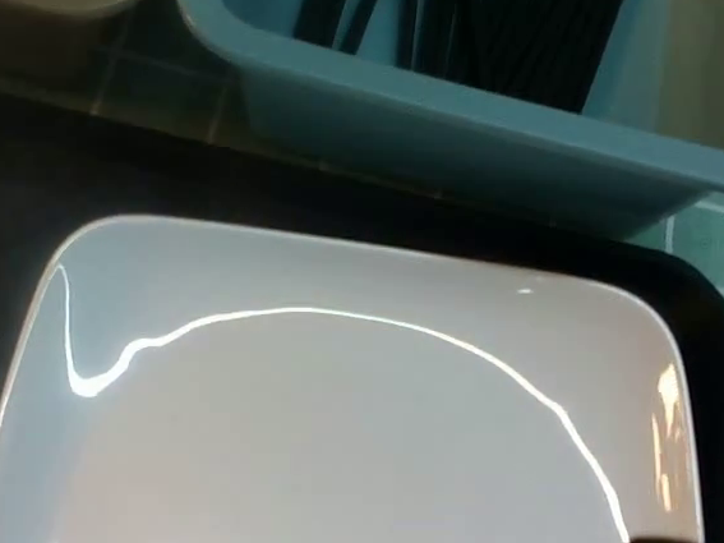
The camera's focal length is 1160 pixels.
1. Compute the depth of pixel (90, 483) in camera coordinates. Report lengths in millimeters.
380 mm.
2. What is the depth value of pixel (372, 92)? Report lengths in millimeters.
382 mm.
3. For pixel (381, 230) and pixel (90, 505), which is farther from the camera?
Pixel (381, 230).
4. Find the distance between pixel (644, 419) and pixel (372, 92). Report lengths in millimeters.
153 mm.
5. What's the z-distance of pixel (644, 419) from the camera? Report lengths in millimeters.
420 mm.
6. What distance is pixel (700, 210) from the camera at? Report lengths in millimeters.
501 mm.
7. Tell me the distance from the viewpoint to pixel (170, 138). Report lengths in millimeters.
454 mm.
